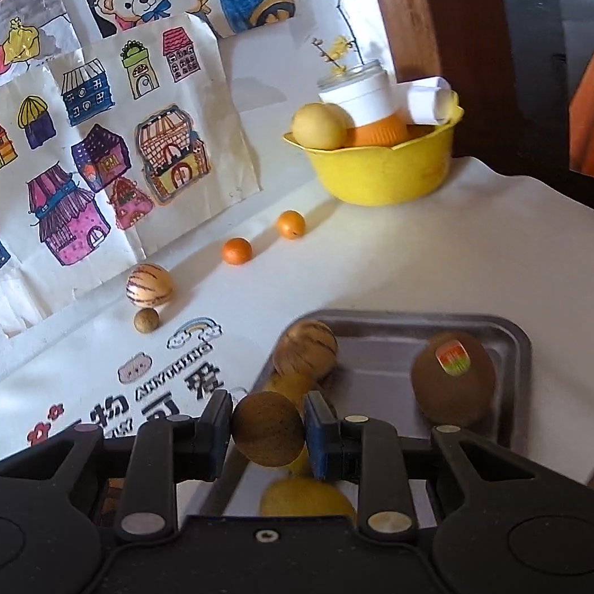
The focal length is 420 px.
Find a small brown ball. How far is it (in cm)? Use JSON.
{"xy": [267, 424], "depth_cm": 12.9}
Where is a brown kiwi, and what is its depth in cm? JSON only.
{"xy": [454, 391], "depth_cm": 23.0}
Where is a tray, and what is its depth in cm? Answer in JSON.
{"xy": [379, 345], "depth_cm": 33.1}
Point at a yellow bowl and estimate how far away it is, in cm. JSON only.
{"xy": [361, 175], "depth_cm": 42.9}
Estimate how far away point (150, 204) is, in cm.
46.8
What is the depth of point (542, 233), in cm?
36.1
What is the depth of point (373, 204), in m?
0.467
